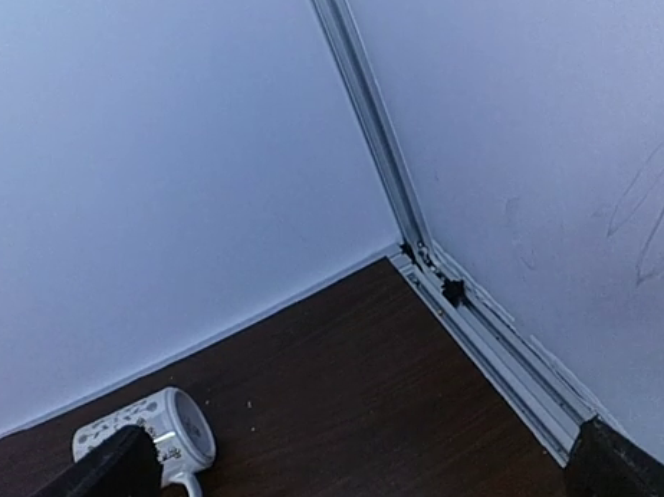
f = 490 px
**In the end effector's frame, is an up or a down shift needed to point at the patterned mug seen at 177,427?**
Down.

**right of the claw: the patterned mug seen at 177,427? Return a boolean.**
false

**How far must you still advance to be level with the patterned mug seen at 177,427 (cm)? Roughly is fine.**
20 centimetres.

